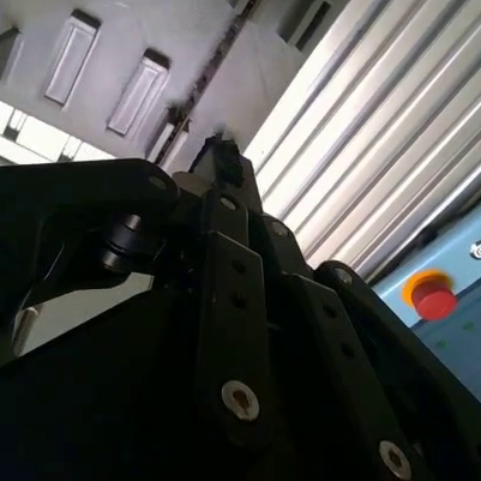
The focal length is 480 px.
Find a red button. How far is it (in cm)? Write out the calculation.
Pixel: (432, 298)
Edge pixels: (425, 282), (442, 318)
Span in pixels = √((442 - 425)² + (318 - 282)²) = 40 px
Actual span ≈ 2.9 cm
Depth = focal length × actual span / span in pixels = 480 × 2.9 / 40 = 34.8 cm
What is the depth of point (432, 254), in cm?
34.5
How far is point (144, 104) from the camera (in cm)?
29.9
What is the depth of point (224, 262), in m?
0.091
